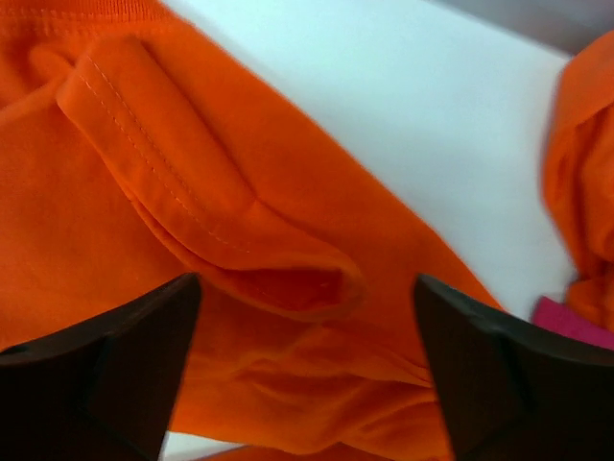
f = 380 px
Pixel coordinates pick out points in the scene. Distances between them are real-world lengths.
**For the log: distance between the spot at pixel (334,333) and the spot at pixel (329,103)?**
roughly 11.5 centimeters

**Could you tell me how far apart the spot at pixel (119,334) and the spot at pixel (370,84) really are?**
roughly 16.0 centimeters

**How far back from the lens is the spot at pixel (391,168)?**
roughly 19.8 centimeters

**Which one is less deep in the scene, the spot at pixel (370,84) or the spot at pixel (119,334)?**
the spot at pixel (119,334)

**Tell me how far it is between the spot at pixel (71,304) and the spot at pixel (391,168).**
roughly 16.0 centimeters

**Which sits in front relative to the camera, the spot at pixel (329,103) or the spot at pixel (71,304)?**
the spot at pixel (71,304)

